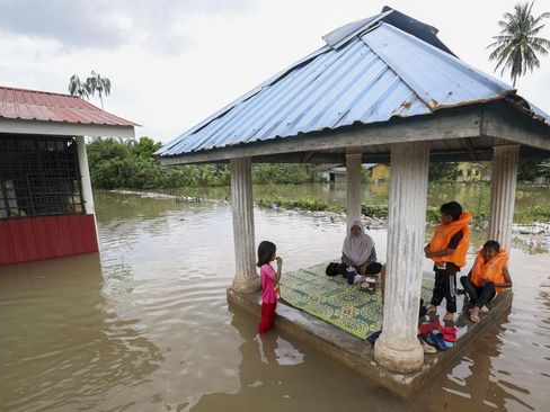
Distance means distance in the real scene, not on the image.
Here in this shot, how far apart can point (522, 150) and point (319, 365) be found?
4.64 metres

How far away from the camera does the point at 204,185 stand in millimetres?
34013

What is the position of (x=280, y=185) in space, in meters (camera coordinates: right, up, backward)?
(0.78, 2.54, -36.88)

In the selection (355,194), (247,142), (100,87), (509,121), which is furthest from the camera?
(100,87)

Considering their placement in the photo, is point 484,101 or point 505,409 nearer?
point 484,101

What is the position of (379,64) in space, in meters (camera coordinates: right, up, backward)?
(1.07, 1.45, -3.01)

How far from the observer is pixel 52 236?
850 centimetres

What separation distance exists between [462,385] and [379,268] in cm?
239

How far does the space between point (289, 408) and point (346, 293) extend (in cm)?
237

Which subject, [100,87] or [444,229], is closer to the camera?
[444,229]

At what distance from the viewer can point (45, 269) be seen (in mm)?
7814

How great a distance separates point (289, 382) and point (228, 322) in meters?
1.71

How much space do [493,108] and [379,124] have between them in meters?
0.77

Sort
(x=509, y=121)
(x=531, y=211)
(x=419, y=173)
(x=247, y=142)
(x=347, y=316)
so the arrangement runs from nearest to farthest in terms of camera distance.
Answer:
(x=509, y=121), (x=419, y=173), (x=247, y=142), (x=347, y=316), (x=531, y=211)

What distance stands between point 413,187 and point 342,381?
2345 mm

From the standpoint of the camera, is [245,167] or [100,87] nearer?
[245,167]

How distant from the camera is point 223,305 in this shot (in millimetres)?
5578

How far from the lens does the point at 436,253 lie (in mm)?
3786

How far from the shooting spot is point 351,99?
2.71 meters

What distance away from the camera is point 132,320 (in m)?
5.25

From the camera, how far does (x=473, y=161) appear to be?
633 cm

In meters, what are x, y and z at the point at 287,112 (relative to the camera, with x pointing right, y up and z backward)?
(0.16, 1.04, -3.34)

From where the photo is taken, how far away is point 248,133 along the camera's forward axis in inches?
140
